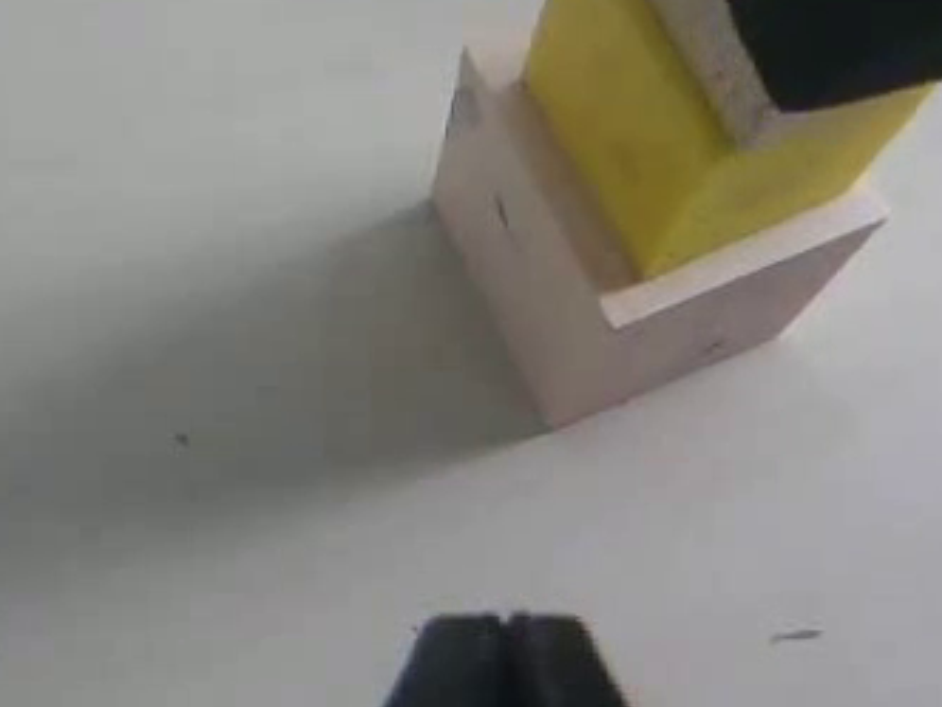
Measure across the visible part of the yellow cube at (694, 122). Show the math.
Physical size ≈ 7.8 cm
Edge pixels: (541, 21), (818, 204)
Apparent size = √((818 - 541)² + (204 - 21)²) = 332 px
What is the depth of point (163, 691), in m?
0.35
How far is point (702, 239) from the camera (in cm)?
32.1
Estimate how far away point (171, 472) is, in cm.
37.3
